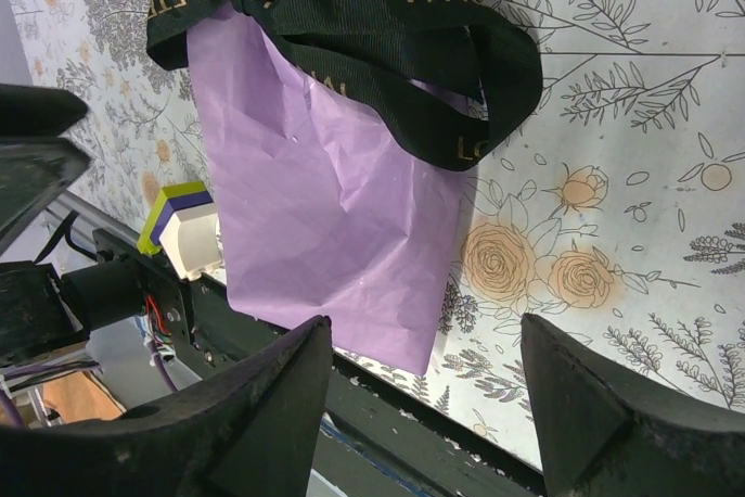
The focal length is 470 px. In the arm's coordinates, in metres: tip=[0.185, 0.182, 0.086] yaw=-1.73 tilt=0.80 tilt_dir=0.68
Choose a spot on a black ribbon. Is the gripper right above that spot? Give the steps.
Black ribbon: pixel (368, 43)
Going straight down, the gripper lands at: (539, 252)
Error right in the picture ≈ -0.048 m
Error up in the picture ≈ 0.084 m
Picture right, in the arm's axes = (cos(yaw), sin(yaw)) = (cos(-1.73), sin(-1.73)) = (-0.159, -0.987)
Picture up, in the arm's axes = (-sin(yaw), cos(yaw)) = (0.987, -0.159)
Move = error right × picture right + error up × picture up = -0.048 × (-0.159, -0.987) + 0.084 × (0.987, -0.159) = (0.091, 0.034) m
Target = tip + move = (0.185, 0.182) + (0.091, 0.034) = (0.276, 0.216) m
Length of the move = √(0.091² + 0.034²) = 0.097 m
Lined up (within 0.02 m)? 0.097 ≥ 0.02, so no
